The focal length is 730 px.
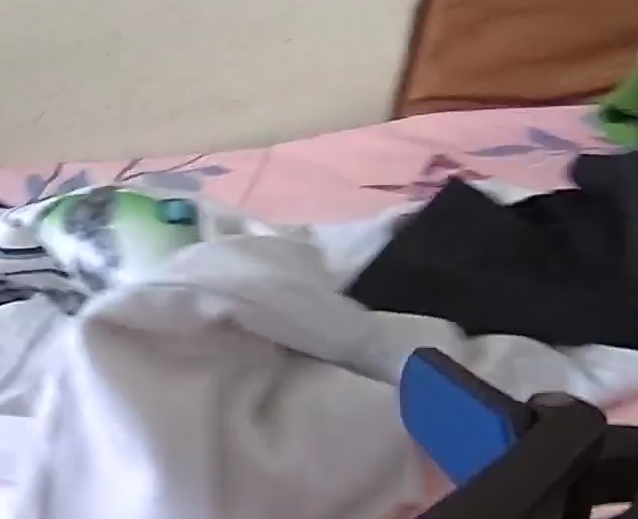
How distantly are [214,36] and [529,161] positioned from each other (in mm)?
262

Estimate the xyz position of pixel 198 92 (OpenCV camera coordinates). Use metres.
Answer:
(-0.094, -0.133, 0.567)

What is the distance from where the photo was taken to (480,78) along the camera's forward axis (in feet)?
1.749

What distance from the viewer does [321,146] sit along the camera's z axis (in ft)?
1.664

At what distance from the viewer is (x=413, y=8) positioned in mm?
525

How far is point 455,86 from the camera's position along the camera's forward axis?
0.539m

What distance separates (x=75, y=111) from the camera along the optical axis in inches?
22.81

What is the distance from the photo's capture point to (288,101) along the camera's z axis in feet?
1.864

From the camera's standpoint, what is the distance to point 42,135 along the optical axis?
592 millimetres

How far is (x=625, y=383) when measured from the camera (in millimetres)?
271

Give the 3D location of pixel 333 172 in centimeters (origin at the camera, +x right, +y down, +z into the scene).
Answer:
(1.0, -5.5, 47.2)

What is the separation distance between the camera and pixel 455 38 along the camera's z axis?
0.520 m

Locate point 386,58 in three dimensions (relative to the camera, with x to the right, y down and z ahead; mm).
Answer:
(55, -151, 547)
